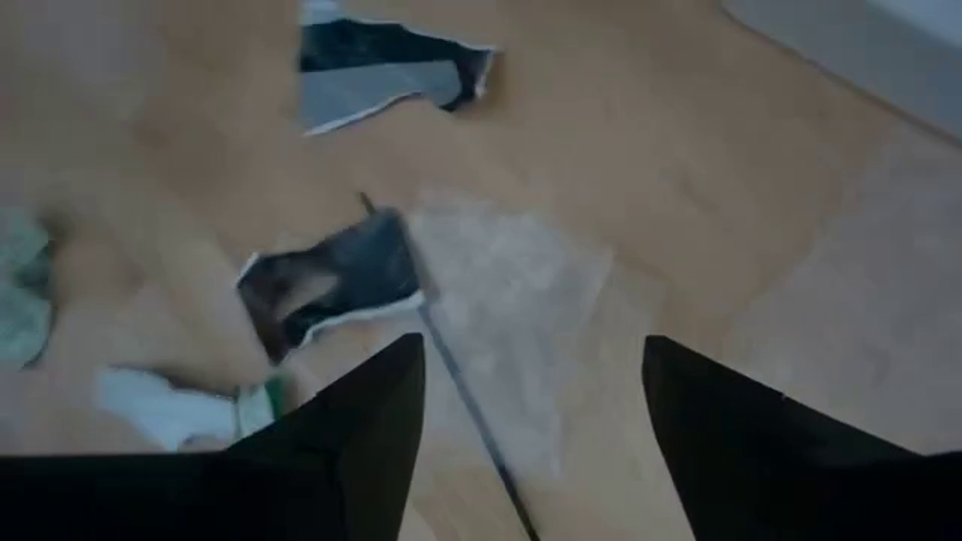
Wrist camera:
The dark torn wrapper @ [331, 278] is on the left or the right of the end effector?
left
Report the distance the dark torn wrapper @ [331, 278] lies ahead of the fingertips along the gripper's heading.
11.4 cm
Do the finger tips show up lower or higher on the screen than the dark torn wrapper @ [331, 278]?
lower
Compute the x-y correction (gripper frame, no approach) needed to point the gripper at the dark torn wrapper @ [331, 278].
8.2 cm left / 2.6 cm down
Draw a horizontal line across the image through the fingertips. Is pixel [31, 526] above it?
no
